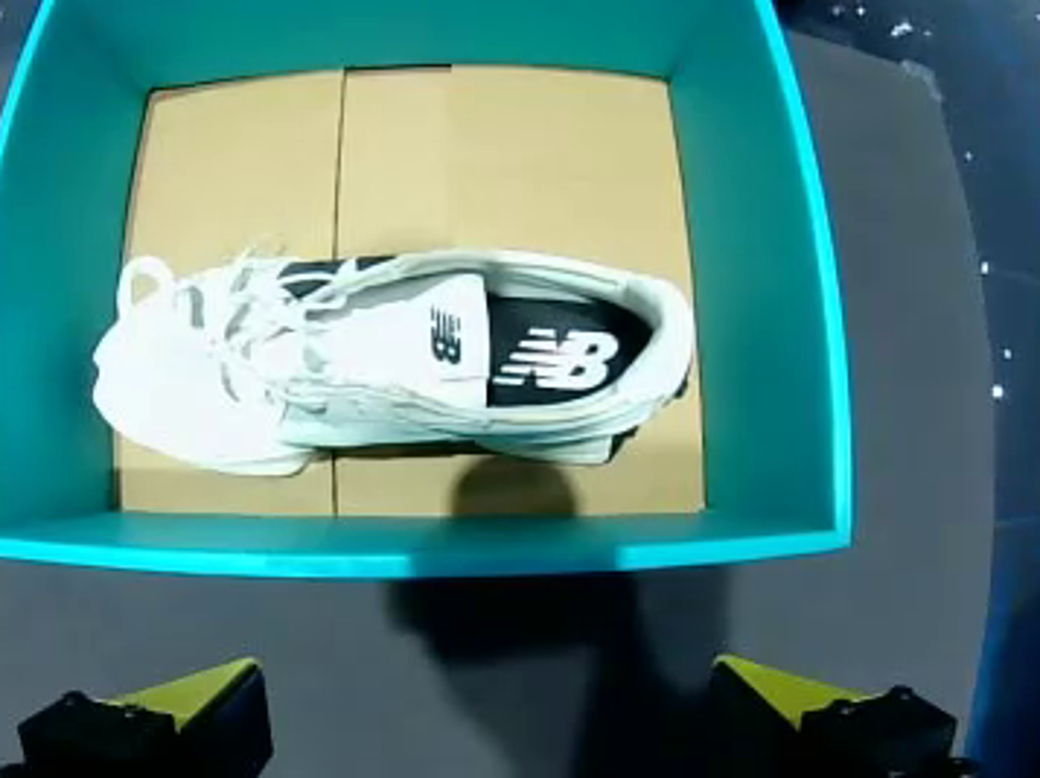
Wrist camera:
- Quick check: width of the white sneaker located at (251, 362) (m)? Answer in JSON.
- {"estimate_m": 0.075}
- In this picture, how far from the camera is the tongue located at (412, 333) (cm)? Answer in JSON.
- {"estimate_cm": 24.0}
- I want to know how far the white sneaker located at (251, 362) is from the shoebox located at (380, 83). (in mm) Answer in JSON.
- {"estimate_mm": 223}
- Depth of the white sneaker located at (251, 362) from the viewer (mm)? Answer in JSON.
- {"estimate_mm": 238}
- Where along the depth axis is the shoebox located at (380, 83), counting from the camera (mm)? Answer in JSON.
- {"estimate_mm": 339}
